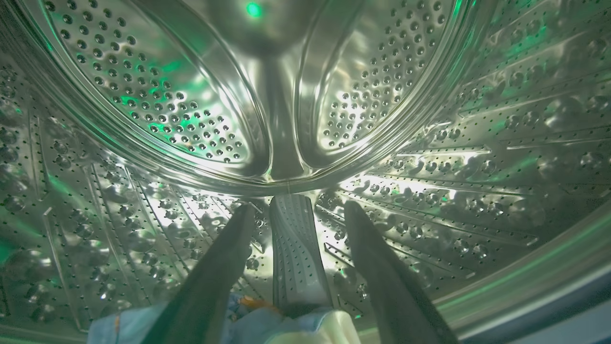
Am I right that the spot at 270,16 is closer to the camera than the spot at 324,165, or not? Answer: yep
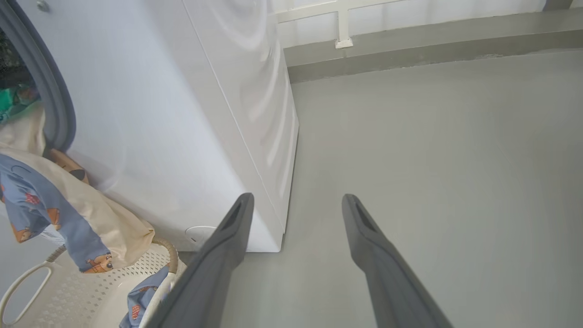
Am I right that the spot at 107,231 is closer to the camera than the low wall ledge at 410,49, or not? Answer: yep
